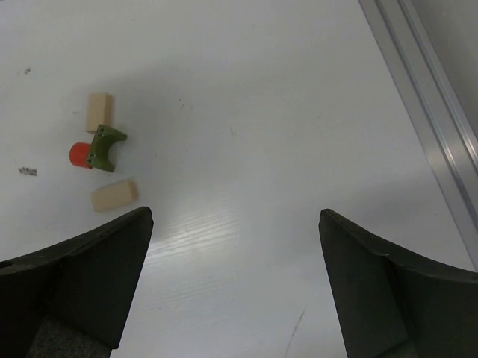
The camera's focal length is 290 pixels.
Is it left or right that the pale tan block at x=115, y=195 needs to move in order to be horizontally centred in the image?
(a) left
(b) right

(b) right

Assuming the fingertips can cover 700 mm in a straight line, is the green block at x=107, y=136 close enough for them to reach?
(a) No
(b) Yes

(b) Yes

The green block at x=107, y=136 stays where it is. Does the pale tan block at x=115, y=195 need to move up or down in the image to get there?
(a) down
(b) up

(b) up

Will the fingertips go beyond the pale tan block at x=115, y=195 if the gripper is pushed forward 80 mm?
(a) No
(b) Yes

(a) No

